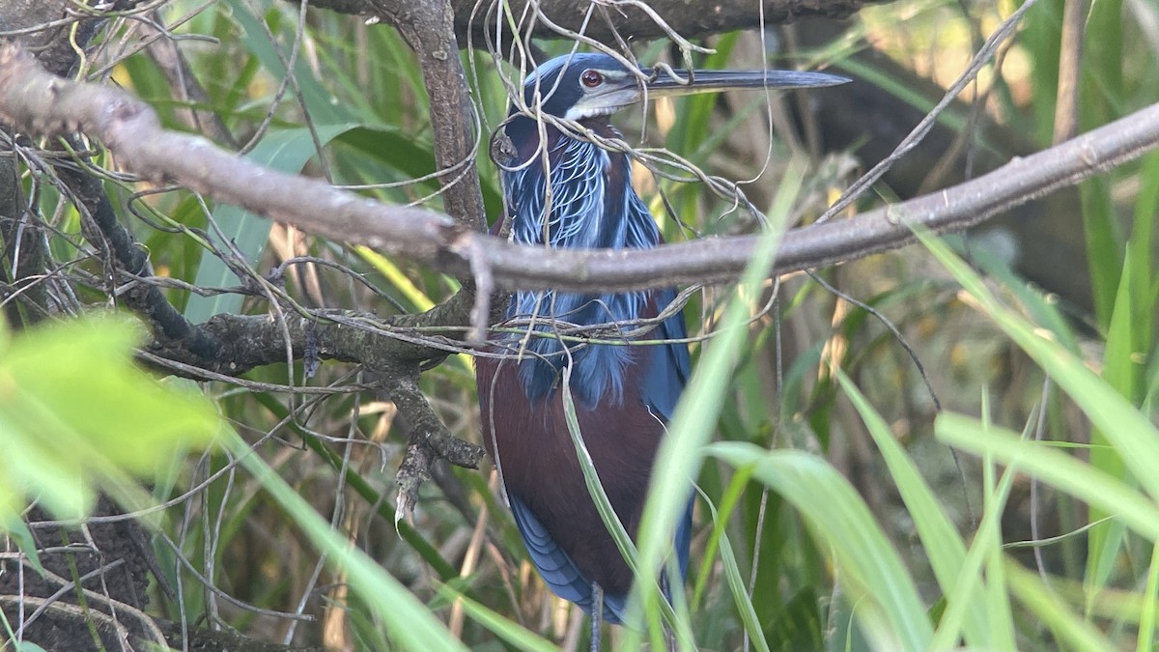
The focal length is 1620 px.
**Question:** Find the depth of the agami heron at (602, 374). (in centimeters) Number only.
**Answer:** 105.1

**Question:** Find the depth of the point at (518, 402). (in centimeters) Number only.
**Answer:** 105.0

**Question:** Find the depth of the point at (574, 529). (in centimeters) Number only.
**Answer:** 108.1

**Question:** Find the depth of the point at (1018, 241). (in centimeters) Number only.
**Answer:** 141.5

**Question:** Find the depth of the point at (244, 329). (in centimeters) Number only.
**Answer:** 90.9

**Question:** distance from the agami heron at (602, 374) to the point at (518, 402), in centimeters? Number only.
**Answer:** 5.7

